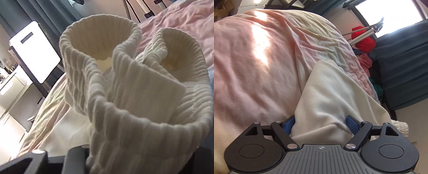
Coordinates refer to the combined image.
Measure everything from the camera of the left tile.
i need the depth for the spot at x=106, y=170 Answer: ~80 millimeters
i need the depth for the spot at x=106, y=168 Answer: ~80 millimeters
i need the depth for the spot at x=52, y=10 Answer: ~1817 millimeters
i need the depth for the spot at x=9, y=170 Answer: ~76 millimeters
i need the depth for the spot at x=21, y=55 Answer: ~1367 millimeters
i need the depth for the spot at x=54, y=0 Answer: ~1762 millimeters
